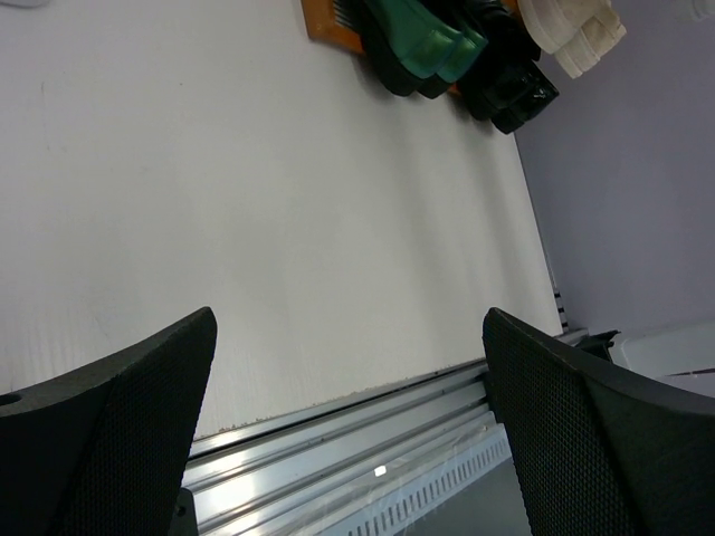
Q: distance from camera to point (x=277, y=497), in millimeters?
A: I'd say 365 mm.
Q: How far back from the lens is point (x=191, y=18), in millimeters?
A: Maybe 420 mm.
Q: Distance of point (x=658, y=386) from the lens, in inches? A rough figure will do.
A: The camera is 3 in from point (x=658, y=386).
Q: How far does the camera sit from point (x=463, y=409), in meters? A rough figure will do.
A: It's 0.56 m away.
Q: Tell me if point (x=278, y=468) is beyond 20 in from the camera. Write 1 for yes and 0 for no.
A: 0
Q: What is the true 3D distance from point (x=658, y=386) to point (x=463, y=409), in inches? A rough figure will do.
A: It's about 20 in.
